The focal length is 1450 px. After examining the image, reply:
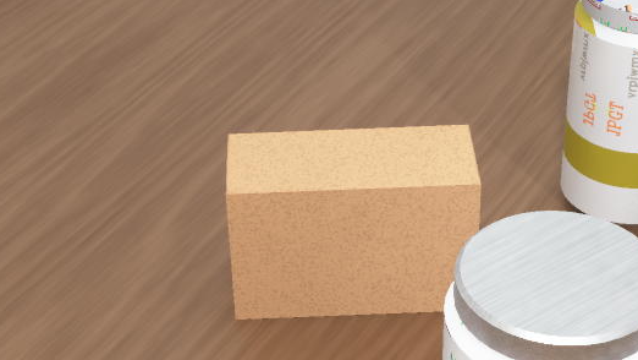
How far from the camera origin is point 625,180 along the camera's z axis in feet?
2.536

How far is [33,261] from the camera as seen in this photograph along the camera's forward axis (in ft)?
2.577

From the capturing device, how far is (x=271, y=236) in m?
0.711

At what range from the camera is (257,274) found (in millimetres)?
724

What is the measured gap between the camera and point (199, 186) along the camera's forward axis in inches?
33.00

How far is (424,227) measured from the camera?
0.710 meters

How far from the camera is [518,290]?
0.519m

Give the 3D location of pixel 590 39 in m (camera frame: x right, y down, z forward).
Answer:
(0.139, -0.071, 0.741)

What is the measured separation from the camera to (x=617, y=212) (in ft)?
2.578

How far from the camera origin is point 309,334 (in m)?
0.731
